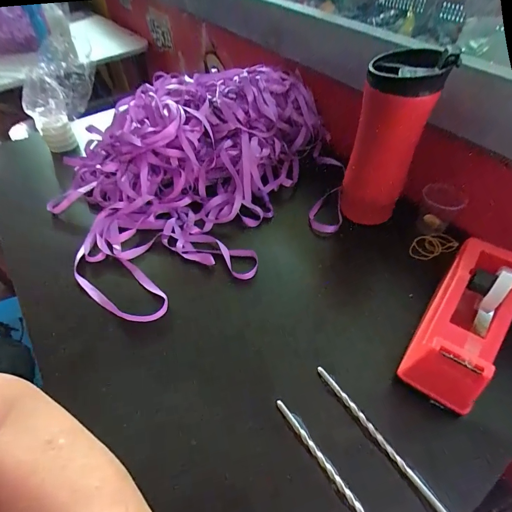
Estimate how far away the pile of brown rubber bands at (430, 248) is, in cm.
41.5
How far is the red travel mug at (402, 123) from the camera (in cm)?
39.3
